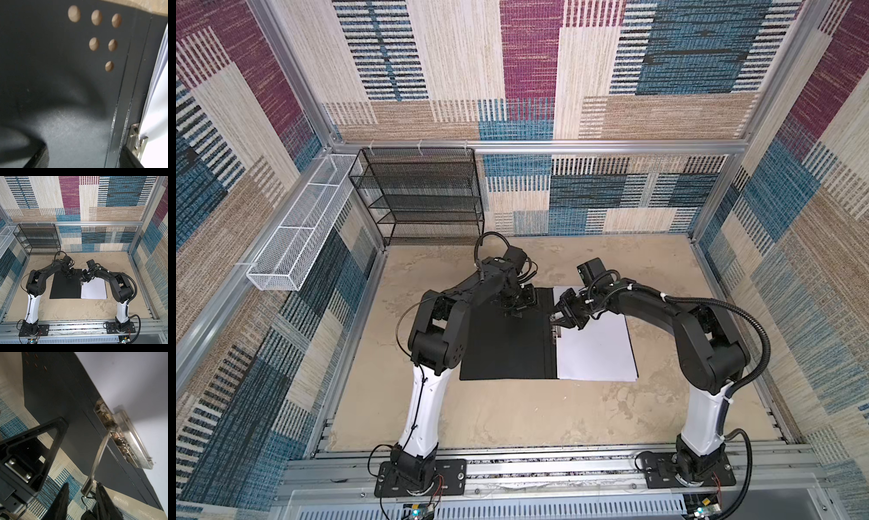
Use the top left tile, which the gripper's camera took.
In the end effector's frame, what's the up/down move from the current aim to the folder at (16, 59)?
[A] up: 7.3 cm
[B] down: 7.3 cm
[A] up: 7.3 cm
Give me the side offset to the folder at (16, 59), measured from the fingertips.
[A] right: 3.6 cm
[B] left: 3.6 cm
[B] left: 3.6 cm
